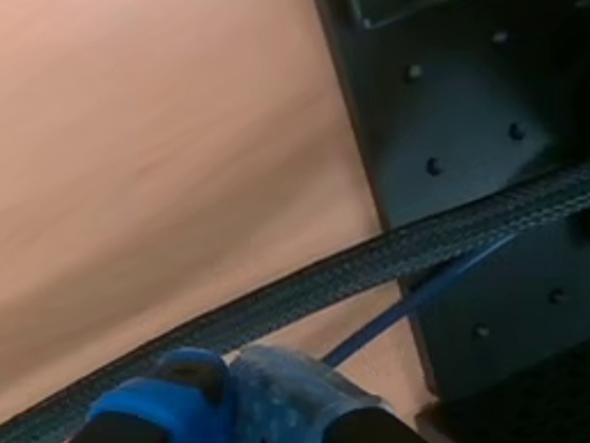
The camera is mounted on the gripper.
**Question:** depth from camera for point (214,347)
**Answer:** about 25.3 centimetres

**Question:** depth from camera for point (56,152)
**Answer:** about 26.3 centimetres

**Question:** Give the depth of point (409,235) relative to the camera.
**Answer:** about 26.2 centimetres

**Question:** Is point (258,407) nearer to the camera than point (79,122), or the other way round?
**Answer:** point (258,407)

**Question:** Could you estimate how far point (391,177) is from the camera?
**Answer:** about 29.6 centimetres

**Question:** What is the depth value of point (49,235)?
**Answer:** about 26.6 centimetres

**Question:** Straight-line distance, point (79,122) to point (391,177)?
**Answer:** about 9.9 centimetres

